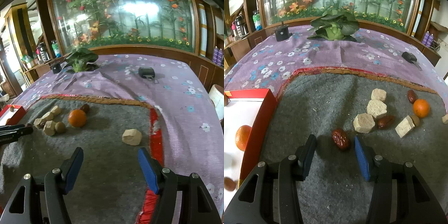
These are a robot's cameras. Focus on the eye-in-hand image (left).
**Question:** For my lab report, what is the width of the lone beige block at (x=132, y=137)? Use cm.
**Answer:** Roughly 2.9 cm.

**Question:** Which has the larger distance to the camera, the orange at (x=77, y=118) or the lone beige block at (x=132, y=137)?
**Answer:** The orange.

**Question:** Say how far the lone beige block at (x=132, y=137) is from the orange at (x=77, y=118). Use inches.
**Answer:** Roughly 3.9 in.

